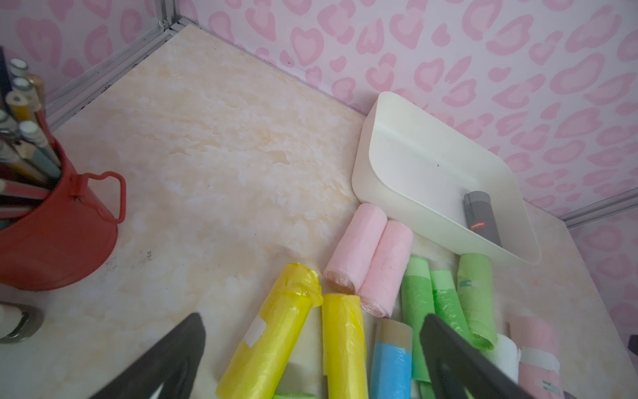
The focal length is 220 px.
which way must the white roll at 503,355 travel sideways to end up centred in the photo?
left

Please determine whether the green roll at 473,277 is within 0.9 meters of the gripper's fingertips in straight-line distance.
yes

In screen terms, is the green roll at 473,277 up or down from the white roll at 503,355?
up

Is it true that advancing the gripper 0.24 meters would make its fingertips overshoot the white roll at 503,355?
yes

